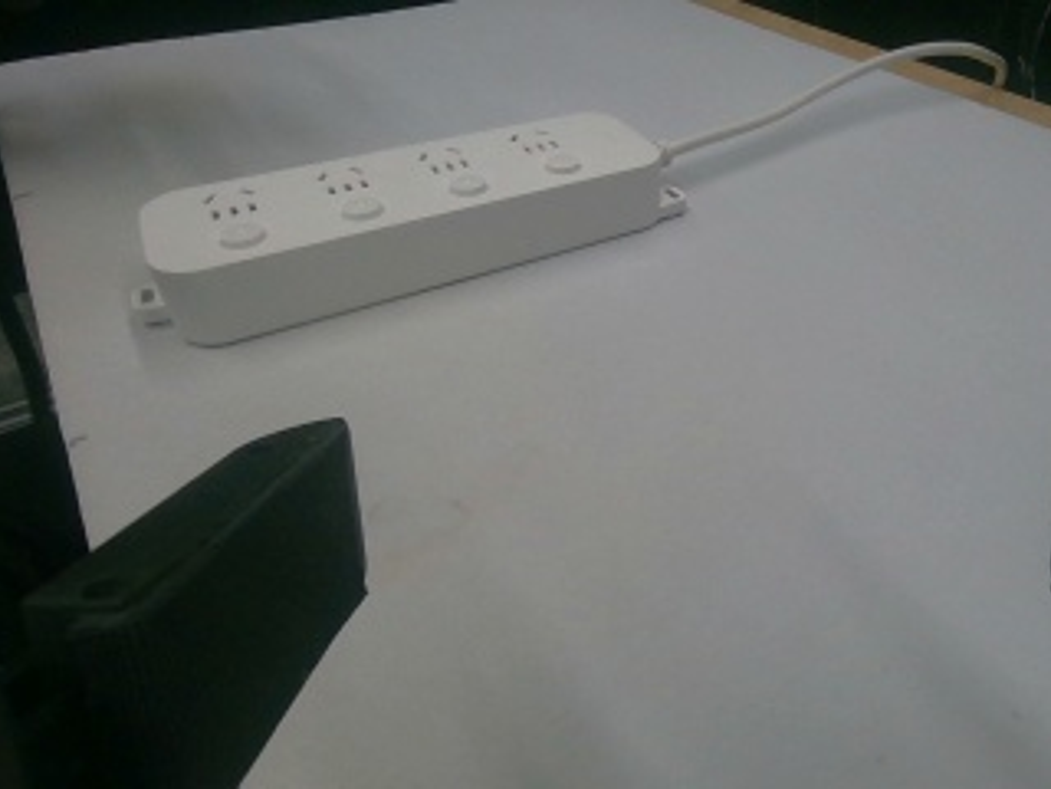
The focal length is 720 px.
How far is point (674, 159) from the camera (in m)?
0.378
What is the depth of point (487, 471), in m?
0.211
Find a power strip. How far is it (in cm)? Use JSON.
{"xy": [293, 244], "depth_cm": 24.7}
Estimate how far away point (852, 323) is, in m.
0.273
